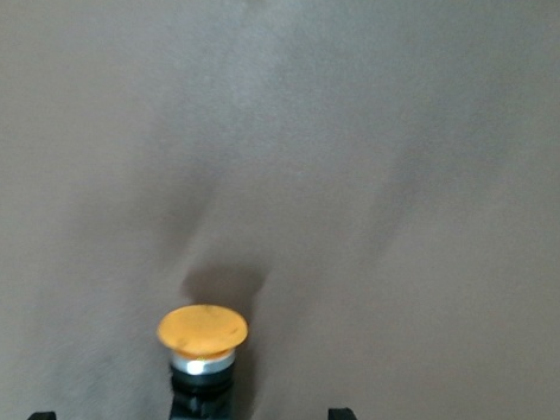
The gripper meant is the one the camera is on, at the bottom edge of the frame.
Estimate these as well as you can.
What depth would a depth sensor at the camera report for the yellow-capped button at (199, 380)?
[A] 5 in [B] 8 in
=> B
